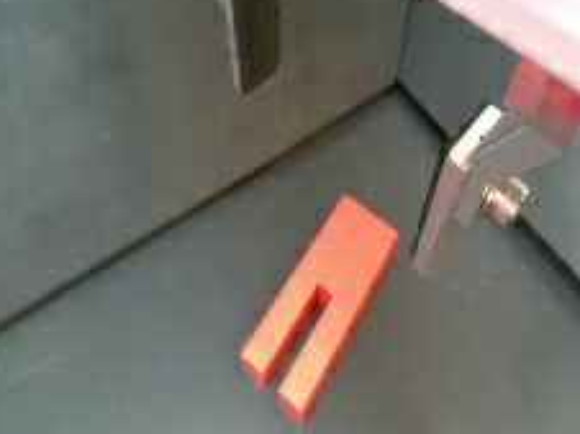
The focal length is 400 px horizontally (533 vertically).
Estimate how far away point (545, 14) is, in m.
0.063
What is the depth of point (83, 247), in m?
0.236
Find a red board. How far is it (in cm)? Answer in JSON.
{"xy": [347, 260], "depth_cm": 23.4}
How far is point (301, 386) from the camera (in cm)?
20.2
